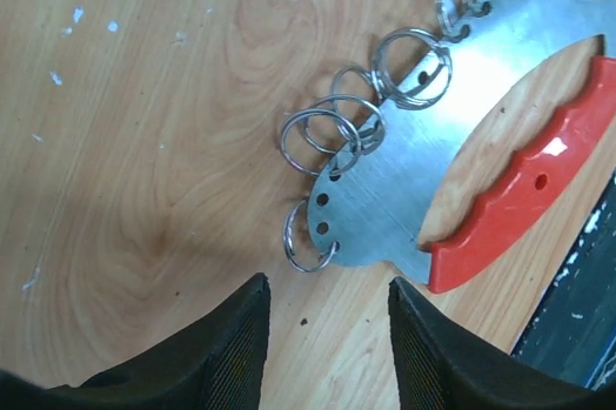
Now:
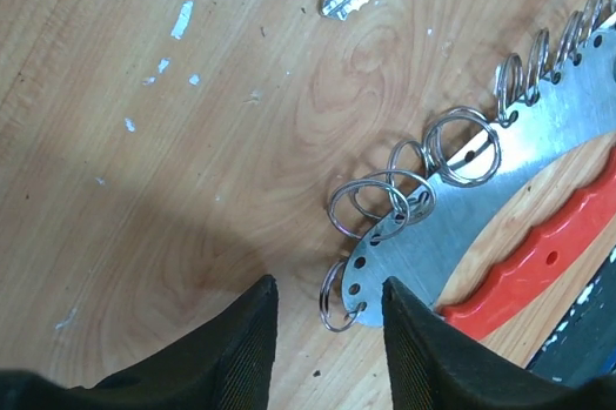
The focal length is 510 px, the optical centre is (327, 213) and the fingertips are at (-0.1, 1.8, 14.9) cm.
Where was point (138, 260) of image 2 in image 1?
[92, 215]
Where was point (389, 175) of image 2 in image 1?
[333, 102]
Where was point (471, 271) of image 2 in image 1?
[455, 204]
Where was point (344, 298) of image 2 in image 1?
[313, 239]
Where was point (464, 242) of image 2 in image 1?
[436, 171]
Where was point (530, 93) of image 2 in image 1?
[479, 4]
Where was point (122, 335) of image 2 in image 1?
[91, 292]
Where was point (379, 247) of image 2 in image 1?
[340, 182]
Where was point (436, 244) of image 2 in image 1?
[404, 176]
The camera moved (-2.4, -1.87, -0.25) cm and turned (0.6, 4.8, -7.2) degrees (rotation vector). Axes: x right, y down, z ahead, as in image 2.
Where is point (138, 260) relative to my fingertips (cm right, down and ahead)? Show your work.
In image 1: (92, 215)
Lens distortion: small
Without the rotation = (92, 215) rotated by (-0.6, -4.8, 7.2) degrees = (40, 187)
Parallax in x = 40 - 138 = -98 px
Pixels from centre = 40 - 327 = -287 px
Depth = (focal length * move right - pixels from centre * move ahead) / parallax = (510 * (-2.4) - (-287) * (-0.25)) / (-98) = (-1224 - 71.75) / (-98) = -1295.75 / (-98) = 13.2 cm
Right of the camera = (x - centre x) * depth / focal length = (138 - 327) * 13.2 / 510 = -4.9 cm
Down from the camera = (y - centre y) * depth / focal length = (260 - 213) * 13.2 / 510 = 1.2 cm
Offset = (right, down, depth) - fingertips = (-4.9, 1.2, 13.2) - (-0.1, 1.8, 14.9) = (-4.8, -0.6, -1.7) cm
Between the fingers? maybe
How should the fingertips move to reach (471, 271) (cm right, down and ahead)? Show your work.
In image 1: (455, 204)
Lens distortion: small
Without the rotation = (455, 204) rotated by (-0.6, -4.8, 7.2) degrees = (410, 223)
Parallax in x = 410 - 471 = -61 px
Pixels from centre = 410 - 327 = 83 px
Depth = (focal length * move right - pixels from centre * move ahead) / parallax = (510 * (-2.4) - 83 * (-0.25)) / (-61) = (-1224 - (-20.75)) / (-61) = -1203.25 / (-61) = 19.7 cm
Right of the camera = (x - centre x) * depth / focal length = (471 - 327) * 19.7 / 510 = 5.6 cm
Down from the camera = (y - centre y) * depth / focal length = (271 - 213) * 19.7 / 510 = 2.2 cm
Offset = (right, down, depth) - fingertips = (5.6, 2.2, 19.7) - (-0.1, 1.8, 14.9) = (5.7, 0.4, 4.8) cm
Between the fingers? no
